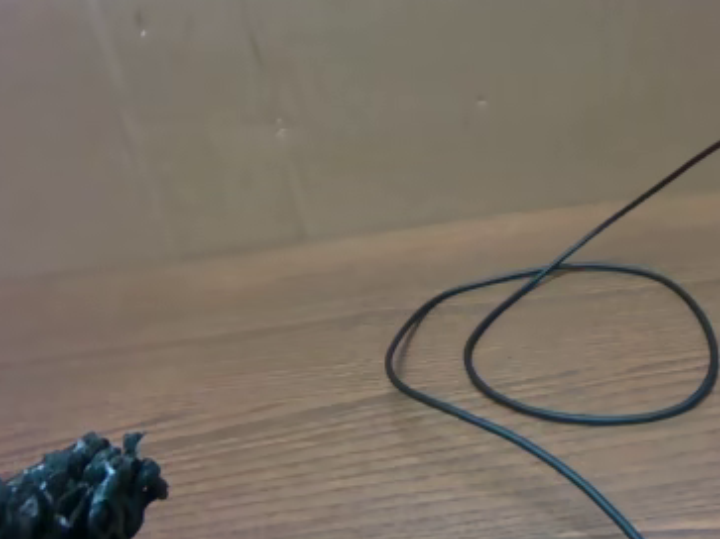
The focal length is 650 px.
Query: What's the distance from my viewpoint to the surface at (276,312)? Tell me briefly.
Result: Maybe 54.8 cm.
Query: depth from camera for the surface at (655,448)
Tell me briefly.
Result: Approximately 32.0 cm.
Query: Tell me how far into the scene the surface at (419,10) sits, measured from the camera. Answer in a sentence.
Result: The camera is 55.4 cm from the surface at (419,10).
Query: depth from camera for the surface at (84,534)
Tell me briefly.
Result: Depth: 8.9 cm.
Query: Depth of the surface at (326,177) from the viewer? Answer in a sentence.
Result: Its depth is about 63.7 cm.
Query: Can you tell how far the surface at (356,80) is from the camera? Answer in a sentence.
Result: I'd estimate 58.9 cm.
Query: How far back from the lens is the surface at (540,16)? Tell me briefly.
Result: Roughly 54.0 cm from the viewpoint.
